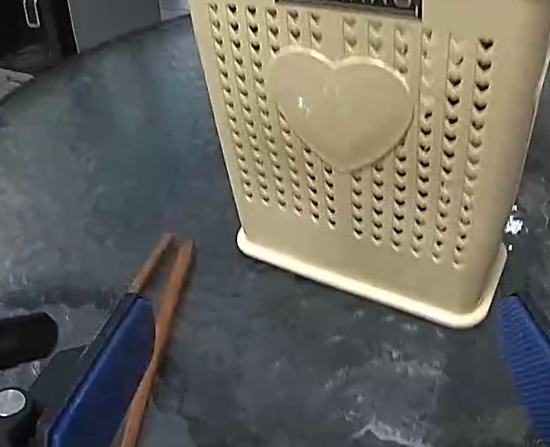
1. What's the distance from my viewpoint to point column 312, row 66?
17.2 cm
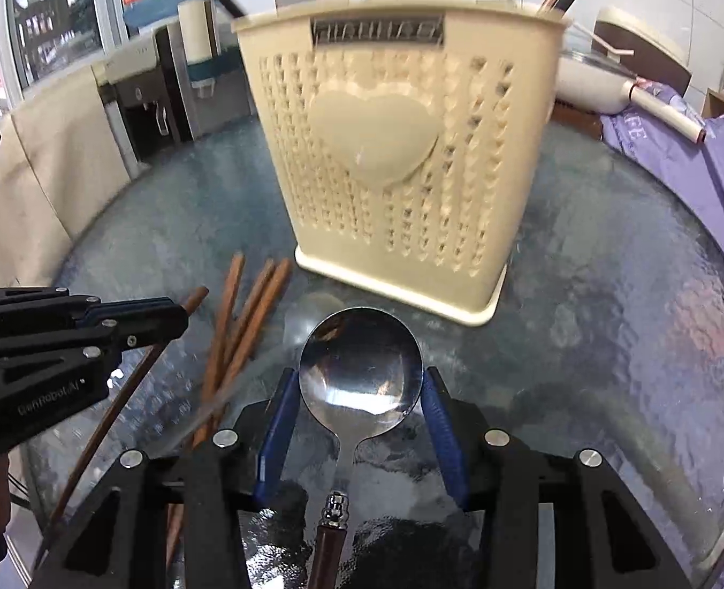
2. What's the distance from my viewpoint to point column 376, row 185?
14.3 cm
